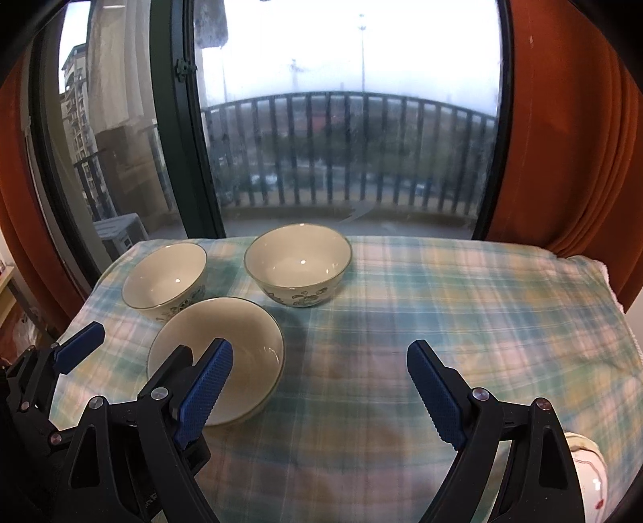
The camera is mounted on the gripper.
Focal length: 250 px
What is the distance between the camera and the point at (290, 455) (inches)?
6.9 inches

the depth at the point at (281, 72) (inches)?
14.8 inches

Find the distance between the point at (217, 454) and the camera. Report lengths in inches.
6.7 inches

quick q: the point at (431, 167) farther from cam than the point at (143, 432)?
Yes

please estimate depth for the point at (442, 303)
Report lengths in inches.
12.0 inches

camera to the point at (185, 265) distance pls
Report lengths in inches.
11.9 inches

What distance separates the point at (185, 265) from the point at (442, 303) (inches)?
13.9 inches

